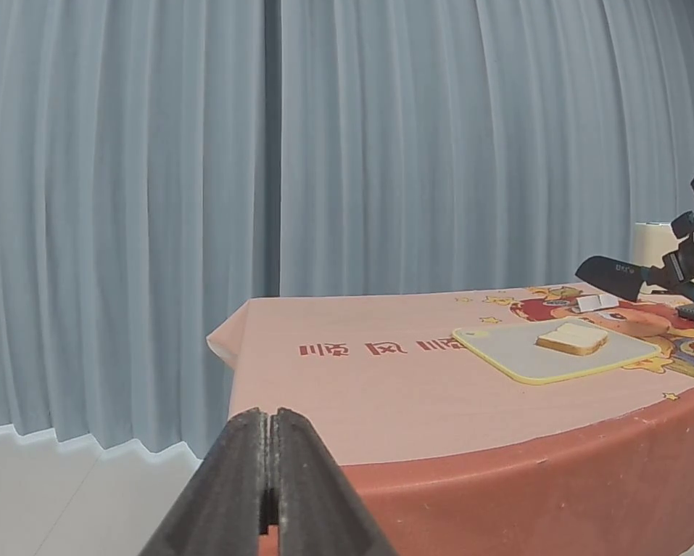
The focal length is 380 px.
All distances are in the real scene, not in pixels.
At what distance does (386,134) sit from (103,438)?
1.590 meters

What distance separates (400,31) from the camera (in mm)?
1239

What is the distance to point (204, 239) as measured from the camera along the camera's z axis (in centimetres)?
118.3

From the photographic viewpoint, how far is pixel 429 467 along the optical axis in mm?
275

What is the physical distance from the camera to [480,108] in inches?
53.99

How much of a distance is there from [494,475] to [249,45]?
133.2 cm

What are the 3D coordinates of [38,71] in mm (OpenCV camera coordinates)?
(-1131, -763, 968)

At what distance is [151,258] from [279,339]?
86.4 cm

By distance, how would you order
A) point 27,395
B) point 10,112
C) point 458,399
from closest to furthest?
1. point 458,399
2. point 10,112
3. point 27,395

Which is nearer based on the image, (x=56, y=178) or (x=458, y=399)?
(x=458, y=399)

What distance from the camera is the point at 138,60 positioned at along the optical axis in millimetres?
1049

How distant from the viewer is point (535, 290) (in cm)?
90.5

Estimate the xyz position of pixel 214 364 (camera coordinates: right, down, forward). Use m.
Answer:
(-0.456, 0.317, 1.279)

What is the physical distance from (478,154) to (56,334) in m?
1.738

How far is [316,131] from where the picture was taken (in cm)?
124.9

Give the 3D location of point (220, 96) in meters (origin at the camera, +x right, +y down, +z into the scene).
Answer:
(-0.411, -0.615, 1.132)

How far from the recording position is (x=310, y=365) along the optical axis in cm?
46.2

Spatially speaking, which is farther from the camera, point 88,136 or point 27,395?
point 27,395

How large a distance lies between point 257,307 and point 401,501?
1.712ft

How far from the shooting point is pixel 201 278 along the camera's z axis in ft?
3.906

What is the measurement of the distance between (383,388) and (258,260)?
2.983 feet

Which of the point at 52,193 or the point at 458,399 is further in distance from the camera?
the point at 52,193

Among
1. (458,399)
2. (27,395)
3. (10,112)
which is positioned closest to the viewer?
(458,399)
